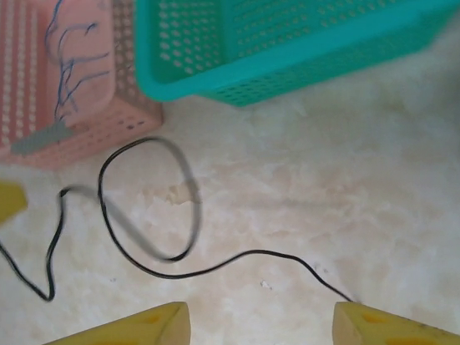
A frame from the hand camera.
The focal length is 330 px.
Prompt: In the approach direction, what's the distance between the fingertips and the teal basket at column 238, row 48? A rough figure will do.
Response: 31 cm

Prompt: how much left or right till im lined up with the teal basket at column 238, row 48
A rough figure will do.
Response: 2 cm left

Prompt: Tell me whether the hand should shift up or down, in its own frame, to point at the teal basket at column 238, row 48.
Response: up

